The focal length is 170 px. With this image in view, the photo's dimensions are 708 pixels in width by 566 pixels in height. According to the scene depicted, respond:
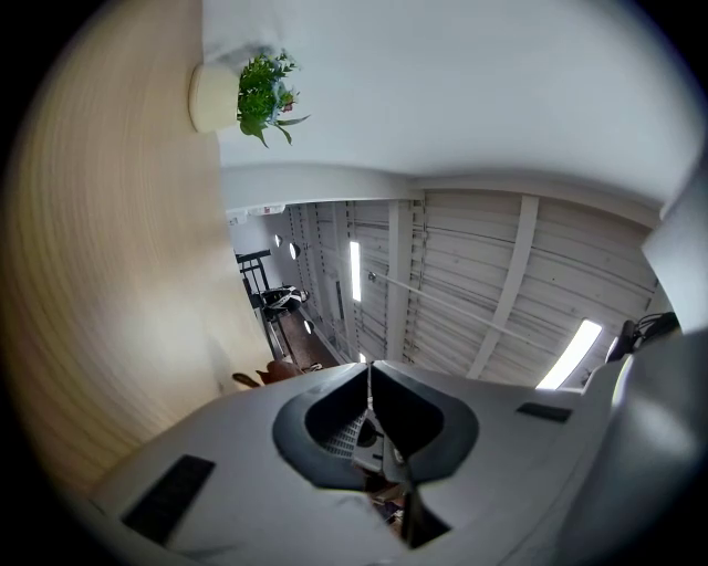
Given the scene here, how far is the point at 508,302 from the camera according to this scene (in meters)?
1.433

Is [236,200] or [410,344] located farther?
[410,344]

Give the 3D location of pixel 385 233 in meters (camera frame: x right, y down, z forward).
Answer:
(0.335, -0.811, 2.988)

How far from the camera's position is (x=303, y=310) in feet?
19.907

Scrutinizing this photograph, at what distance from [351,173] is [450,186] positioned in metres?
1.002

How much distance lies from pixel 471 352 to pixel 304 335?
5.089 meters

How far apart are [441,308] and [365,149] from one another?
2395 millimetres

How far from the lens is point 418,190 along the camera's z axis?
198.4 cm

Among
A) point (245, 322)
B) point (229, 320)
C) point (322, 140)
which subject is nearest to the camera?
point (229, 320)

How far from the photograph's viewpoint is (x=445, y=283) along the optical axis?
91.66 inches

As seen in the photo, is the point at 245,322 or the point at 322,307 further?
the point at 322,307

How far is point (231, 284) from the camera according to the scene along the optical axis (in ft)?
1.335

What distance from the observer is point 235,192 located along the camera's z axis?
87.6 cm

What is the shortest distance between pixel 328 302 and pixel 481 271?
183.58 inches

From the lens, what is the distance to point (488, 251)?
5.633 ft

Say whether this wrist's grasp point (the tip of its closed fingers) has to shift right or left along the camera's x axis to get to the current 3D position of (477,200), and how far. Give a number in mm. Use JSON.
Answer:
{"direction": "right", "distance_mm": 1272}

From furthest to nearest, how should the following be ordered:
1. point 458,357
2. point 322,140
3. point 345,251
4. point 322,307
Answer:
1. point 322,307
2. point 345,251
3. point 458,357
4. point 322,140

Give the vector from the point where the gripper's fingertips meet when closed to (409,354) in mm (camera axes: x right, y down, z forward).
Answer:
(925, 1627, 3296)

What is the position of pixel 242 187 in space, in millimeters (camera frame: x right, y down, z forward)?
(-843, -615, 894)

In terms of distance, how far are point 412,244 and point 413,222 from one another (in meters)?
0.349

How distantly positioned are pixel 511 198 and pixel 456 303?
5.075 feet

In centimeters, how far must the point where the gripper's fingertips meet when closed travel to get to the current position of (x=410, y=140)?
99.4

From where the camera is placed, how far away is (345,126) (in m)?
0.549

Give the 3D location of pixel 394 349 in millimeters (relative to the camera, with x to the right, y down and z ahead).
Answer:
(588, 1567, 3422)

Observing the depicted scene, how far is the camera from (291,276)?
6204 mm

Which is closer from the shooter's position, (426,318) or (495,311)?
(495,311)

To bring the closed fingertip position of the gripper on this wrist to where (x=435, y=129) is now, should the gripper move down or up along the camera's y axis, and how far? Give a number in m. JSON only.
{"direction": "up", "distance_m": 0.700}
